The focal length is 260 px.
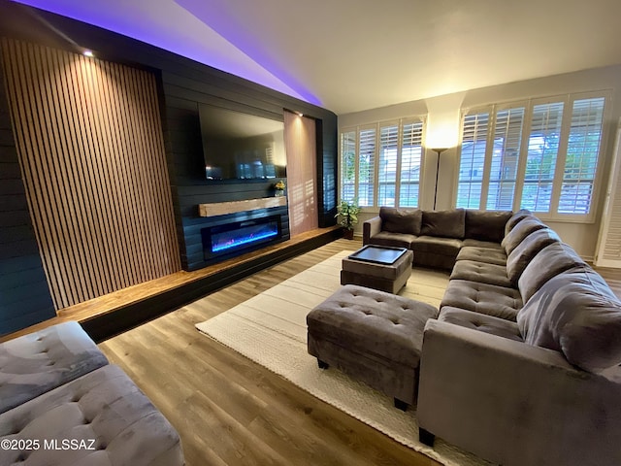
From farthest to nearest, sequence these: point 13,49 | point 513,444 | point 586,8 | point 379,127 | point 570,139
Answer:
point 379,127 → point 570,139 → point 586,8 → point 13,49 → point 513,444

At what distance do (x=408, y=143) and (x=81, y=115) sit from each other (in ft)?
16.0

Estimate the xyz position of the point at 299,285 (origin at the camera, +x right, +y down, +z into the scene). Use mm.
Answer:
(-142, 671, 3271)

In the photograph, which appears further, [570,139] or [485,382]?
[570,139]

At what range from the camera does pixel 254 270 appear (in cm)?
378

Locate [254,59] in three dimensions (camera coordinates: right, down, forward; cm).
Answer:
(-83, -257, 383)

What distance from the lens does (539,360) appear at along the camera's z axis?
3.36ft

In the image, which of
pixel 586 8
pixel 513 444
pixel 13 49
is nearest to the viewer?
pixel 513 444

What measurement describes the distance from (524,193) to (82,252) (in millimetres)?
5933

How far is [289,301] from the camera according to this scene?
9.39 ft

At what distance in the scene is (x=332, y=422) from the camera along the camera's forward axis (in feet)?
4.84

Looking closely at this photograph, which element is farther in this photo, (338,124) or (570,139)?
(338,124)

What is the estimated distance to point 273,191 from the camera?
4391mm

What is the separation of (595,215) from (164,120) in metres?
5.95

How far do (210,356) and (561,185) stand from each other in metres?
5.19

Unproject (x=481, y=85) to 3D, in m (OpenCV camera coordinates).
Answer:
(2.75, -2.36, 4.14)

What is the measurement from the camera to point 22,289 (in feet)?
6.90

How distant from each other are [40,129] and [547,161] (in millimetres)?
6149

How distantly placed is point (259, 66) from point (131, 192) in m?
2.68

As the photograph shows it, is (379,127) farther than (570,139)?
Yes

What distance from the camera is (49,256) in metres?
2.29

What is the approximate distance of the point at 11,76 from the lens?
2.05 metres

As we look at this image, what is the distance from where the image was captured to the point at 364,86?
4449mm
